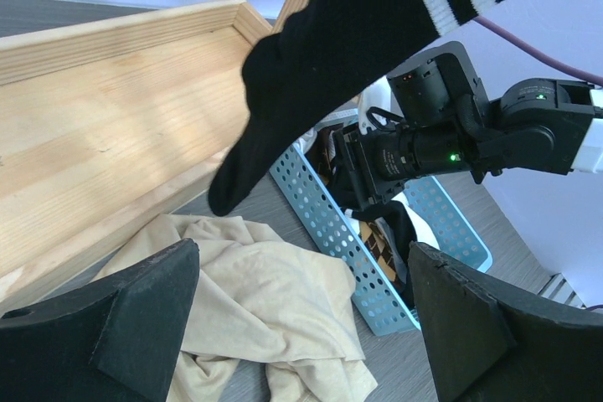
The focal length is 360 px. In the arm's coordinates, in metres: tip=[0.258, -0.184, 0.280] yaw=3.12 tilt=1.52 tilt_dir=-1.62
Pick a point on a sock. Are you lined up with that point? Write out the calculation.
Sock: pixel (359, 52)
Where the gripper would land if lowered straight down: (179, 370)
Error right in the image ≈ 0.007 m
Error up in the image ≈ 0.085 m
Image right, in the arm's axes = (cos(yaw), sin(yaw)) = (cos(3.12), sin(3.12)) = (-1.000, 0.022)
Image up, in the arm's axes = (-sin(yaw), cos(yaw)) = (-0.022, -1.000)
Move = error right * image right + error up * image up = 0.007 * (-1.000, 0.022) + 0.085 * (-0.022, -1.000) = (-0.009, -0.085) m
Target = tip + move = (0.258, -0.184) + (-0.009, -0.085) = (0.249, -0.269) m
Distance to move = sqrt((-0.009)^2 + (-0.085)^2) = 0.085 m
Lined up (within 0.02 m)? 0.085 >= 0.02, so no
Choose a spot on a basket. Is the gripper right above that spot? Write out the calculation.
Basket: pixel (389, 317)
Where the gripper would land if lowered straight down: (179, 370)
Error right in the image ≈ 0.217 m
Error up in the image ≈ 0.070 m
Image right, in the arm's axes = (cos(yaw), sin(yaw)) = (cos(3.12), sin(3.12)) = (-1.000, 0.022)
Image up, in the arm's axes = (-sin(yaw), cos(yaw)) = (-0.022, -1.000)
Move = error right * image right + error up * image up = 0.217 * (-1.000, 0.022) + 0.070 * (-0.022, -1.000) = (-0.219, -0.065) m
Target = tip + move = (0.258, -0.184) + (-0.219, -0.065) = (0.039, -0.249) m
Distance to move = sqrt((-0.219)^2 + (-0.065)^2) = 0.228 m
Lined up (within 0.02 m)? 0.228 >= 0.02, so no
